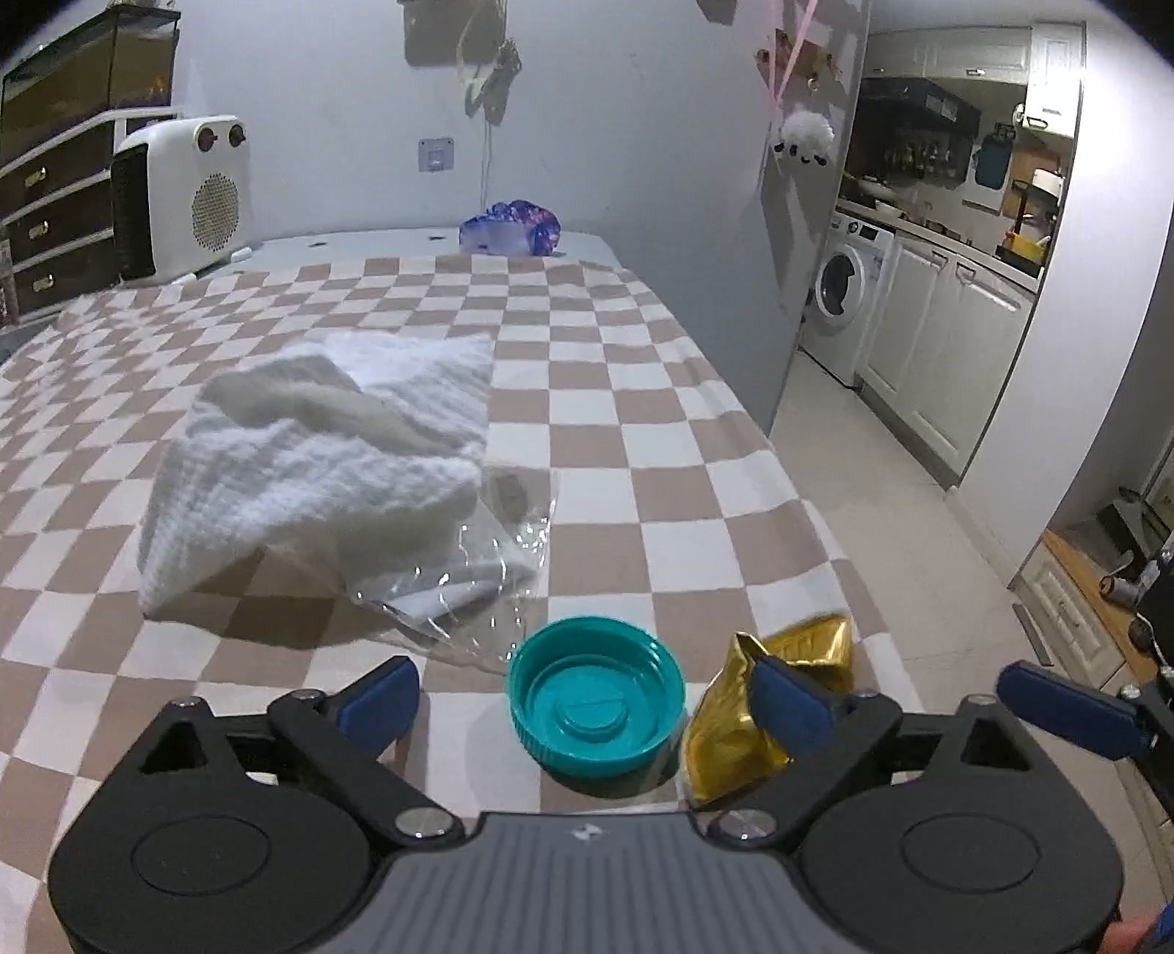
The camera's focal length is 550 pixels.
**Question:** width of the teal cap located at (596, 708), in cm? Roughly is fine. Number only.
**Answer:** 5

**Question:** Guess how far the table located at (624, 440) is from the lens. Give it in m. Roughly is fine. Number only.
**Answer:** 0.28

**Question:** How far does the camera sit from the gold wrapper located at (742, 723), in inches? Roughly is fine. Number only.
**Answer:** 5

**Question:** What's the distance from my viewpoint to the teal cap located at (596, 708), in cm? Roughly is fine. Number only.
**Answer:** 14

